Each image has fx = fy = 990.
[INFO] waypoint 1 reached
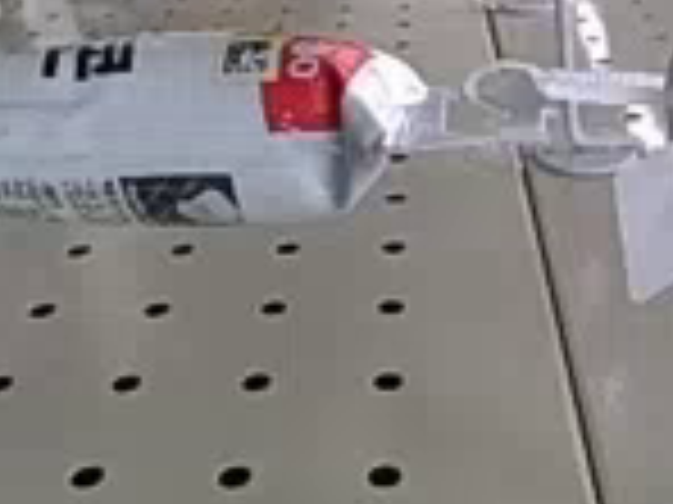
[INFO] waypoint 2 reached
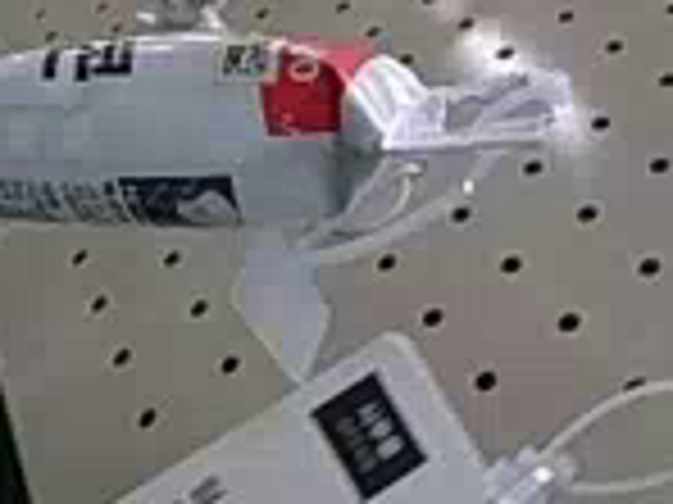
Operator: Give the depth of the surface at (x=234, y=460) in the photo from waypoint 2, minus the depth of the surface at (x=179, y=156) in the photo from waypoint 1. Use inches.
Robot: 1.5 in
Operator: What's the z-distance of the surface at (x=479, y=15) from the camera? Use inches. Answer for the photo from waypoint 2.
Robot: 15.5 in
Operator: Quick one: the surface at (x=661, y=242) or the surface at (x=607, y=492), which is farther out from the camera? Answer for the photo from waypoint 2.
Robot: the surface at (x=661, y=242)
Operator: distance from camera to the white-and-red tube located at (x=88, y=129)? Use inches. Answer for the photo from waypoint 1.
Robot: 4.6 in
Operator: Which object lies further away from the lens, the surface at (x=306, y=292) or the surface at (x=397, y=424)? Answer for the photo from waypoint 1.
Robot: the surface at (x=306, y=292)
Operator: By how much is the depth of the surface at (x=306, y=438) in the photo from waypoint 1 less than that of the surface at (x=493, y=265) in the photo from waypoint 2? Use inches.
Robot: 3.9 in
